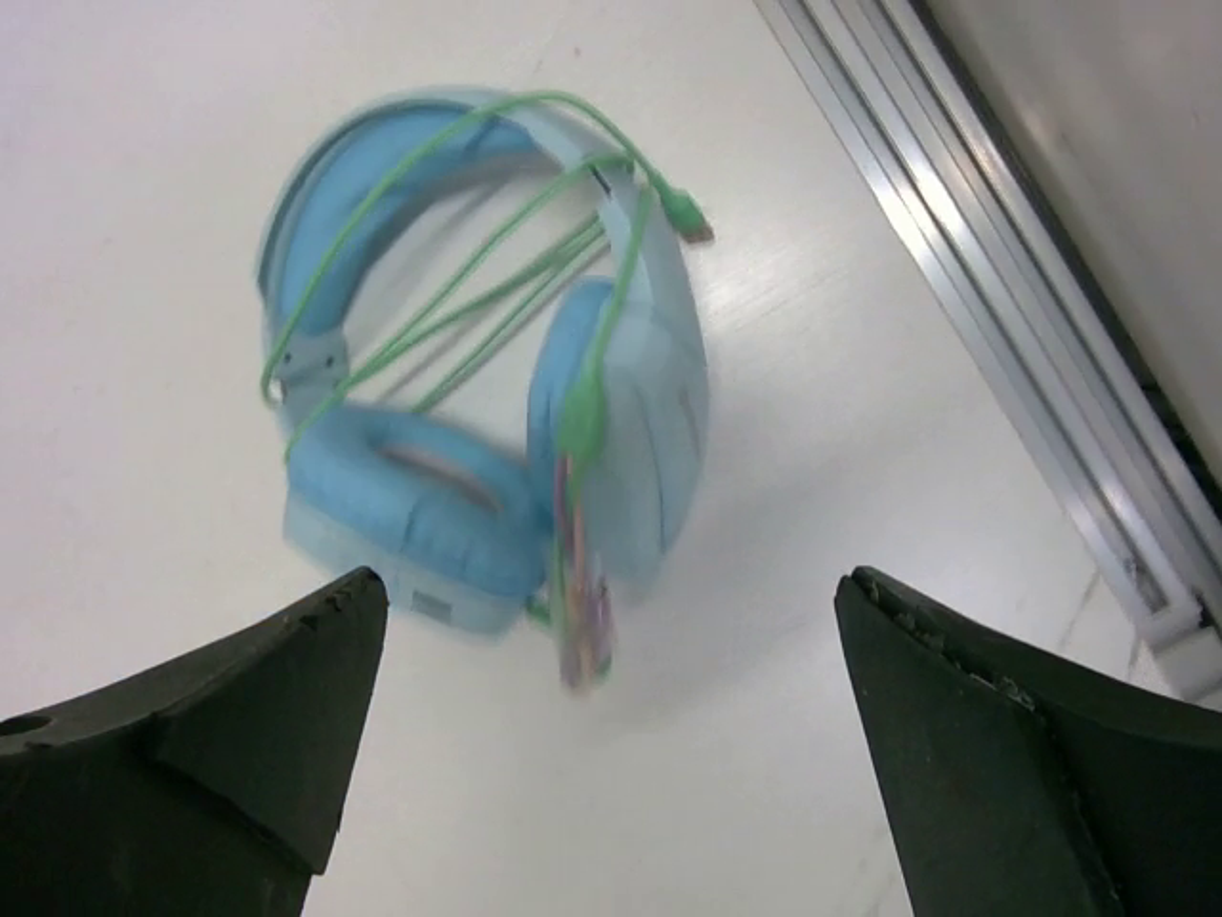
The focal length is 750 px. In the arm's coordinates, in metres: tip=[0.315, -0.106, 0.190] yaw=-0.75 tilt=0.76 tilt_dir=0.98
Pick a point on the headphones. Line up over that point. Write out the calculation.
Headphones: pixel (617, 411)
Where the gripper would land: (665, 493)
Gap right in the image ≈ -0.014 m
Gap up in the image ≈ 0.030 m
Image right, in the arm's axes = (cos(yaw), sin(yaw)) = (cos(-0.75), sin(-0.75)) = (0.732, -0.682)
Image up, in the arm's axes = (-sin(yaw), cos(yaw)) = (0.682, 0.732)
Move = gap right × image right + gap up × image up = -0.014 × (0.732, -0.682) + 0.030 × (0.682, 0.732) = (0.010, 0.032) m
New position = tip + move = (0.315, -0.106) + (0.010, 0.032) = (0.325, -0.074) m
Length of the move = √(0.010² + 0.032²) = 0.034 m
Lined up already (within 0.02 m)? 0.034 ≥ 0.02, so no
